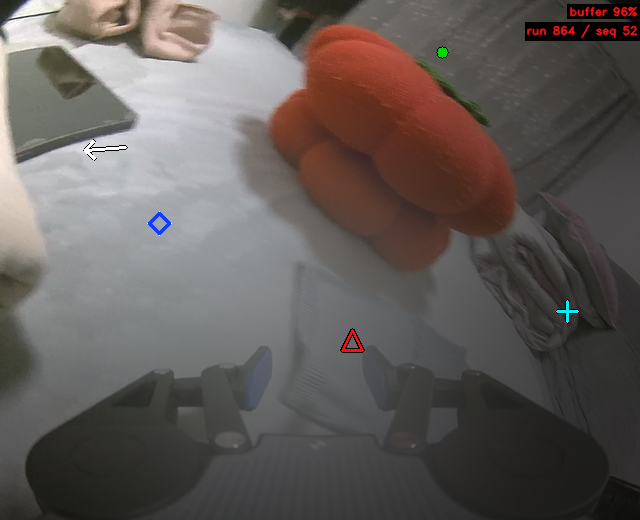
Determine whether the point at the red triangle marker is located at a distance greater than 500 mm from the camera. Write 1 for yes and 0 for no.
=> 0
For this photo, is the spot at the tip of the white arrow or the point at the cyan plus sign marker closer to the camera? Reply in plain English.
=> the spot at the tip of the white arrow
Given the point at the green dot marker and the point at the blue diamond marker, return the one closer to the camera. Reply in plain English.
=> Should be the point at the blue diamond marker.
